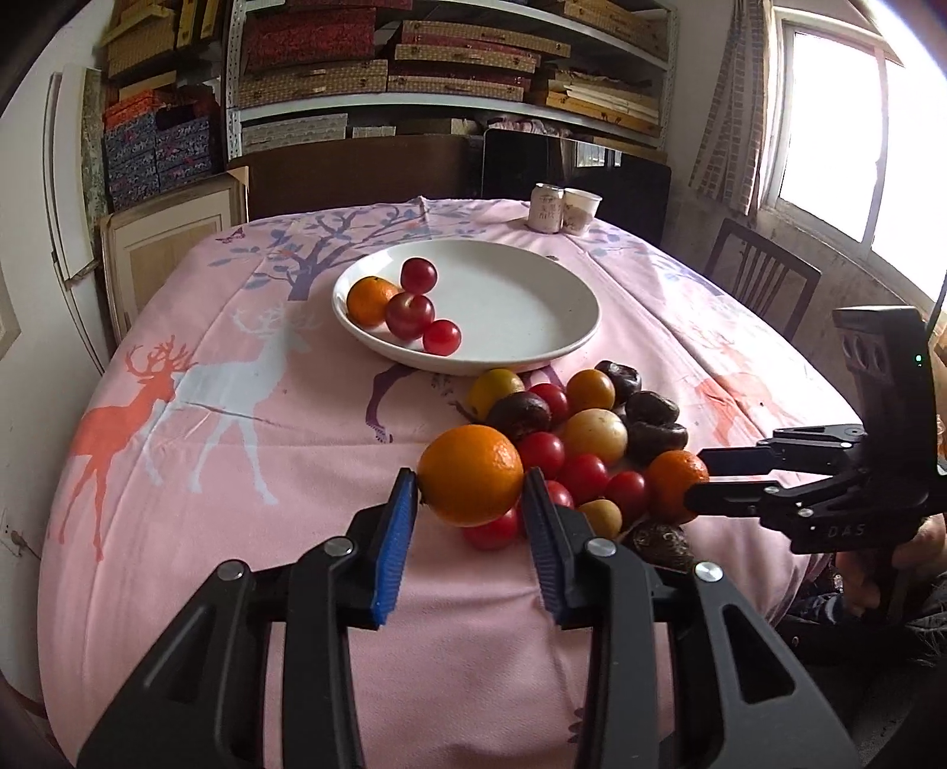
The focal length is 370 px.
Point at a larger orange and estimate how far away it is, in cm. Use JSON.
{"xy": [472, 471], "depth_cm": 11.7}
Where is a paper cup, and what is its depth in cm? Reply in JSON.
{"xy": [580, 204], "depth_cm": 60.4}
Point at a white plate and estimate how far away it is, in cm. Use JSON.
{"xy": [521, 310], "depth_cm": 37.1}
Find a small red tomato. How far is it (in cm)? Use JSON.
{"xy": [583, 474], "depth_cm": 19.6}
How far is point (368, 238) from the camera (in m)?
0.54
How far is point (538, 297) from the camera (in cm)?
39.3
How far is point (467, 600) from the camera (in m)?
0.15
